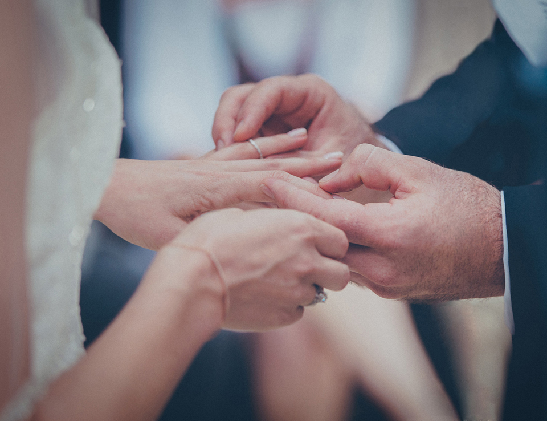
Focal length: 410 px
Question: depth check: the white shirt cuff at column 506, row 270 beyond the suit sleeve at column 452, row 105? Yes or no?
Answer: no

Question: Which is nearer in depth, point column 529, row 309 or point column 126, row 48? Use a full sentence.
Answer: Of point column 126, row 48 and point column 529, row 309, the one nearer the lens is point column 529, row 309.

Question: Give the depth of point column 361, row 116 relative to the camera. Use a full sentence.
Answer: Seen from the camera, point column 361, row 116 lies at a depth of 0.333 m.

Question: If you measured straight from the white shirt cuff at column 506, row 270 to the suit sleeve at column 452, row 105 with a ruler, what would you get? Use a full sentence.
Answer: The distance from the white shirt cuff at column 506, row 270 to the suit sleeve at column 452, row 105 is 0.156 m.

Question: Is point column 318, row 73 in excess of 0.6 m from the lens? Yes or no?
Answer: no

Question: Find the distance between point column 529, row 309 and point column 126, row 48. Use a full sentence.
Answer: Taking depth into account, point column 529, row 309 and point column 126, row 48 are 0.299 m apart.

